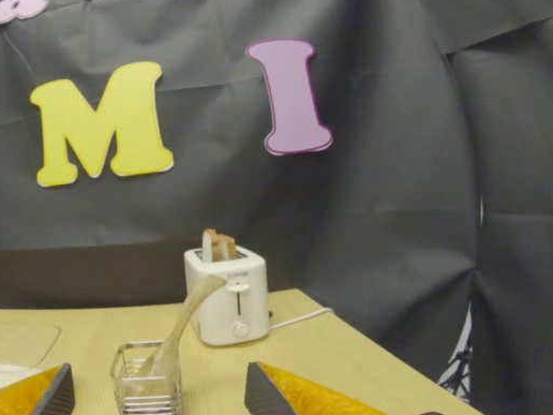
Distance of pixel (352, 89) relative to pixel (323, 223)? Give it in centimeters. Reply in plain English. 38cm
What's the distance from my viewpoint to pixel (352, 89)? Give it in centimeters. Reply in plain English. The depth is 83cm.
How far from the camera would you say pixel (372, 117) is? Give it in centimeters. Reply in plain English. Somewhere near 82cm.
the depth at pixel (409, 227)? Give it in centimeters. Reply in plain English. I'd say 83cm.
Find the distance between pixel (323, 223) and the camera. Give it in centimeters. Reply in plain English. Pixel (323, 223) sits about 85cm away.
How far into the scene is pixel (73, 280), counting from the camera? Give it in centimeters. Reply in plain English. Maybe 74cm.
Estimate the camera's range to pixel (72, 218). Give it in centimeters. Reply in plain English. Looks like 74cm.
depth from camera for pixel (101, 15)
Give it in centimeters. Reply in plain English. Approximately 78cm.
